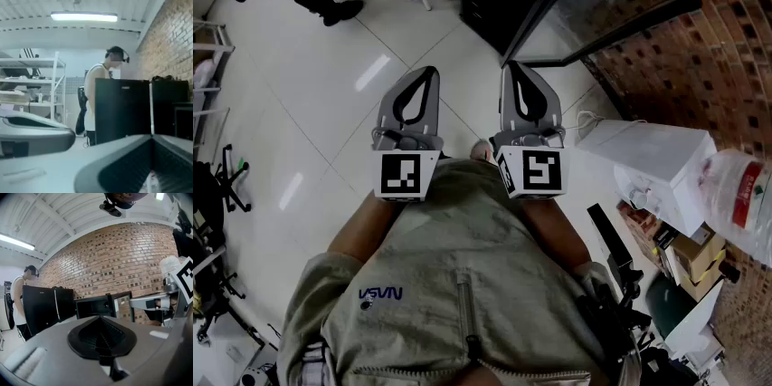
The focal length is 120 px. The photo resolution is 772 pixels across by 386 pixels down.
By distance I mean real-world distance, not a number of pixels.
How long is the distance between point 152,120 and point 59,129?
0.830 m

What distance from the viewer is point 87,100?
4.310 feet

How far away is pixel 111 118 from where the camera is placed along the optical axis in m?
0.846

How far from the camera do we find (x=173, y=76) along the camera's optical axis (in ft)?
3.527

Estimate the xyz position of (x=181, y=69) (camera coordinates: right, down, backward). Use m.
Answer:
(0.760, -0.239, -0.909)

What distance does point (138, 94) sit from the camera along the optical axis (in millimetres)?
832

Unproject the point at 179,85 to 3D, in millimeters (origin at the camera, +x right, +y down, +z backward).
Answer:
(636, -76, -795)

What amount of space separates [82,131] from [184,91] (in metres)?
1.153

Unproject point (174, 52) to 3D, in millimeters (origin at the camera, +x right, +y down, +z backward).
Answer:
(769, -461, -1018)

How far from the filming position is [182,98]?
79.1cm

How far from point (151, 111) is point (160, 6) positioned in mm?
1462

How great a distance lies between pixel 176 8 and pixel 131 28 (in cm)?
154.5

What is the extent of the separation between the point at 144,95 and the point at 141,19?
2.137m

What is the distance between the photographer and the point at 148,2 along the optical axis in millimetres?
1610

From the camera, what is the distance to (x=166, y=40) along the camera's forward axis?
1161 millimetres

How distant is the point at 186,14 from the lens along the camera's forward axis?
2.371ft

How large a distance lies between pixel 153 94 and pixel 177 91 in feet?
0.662

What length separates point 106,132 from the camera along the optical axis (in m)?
0.849
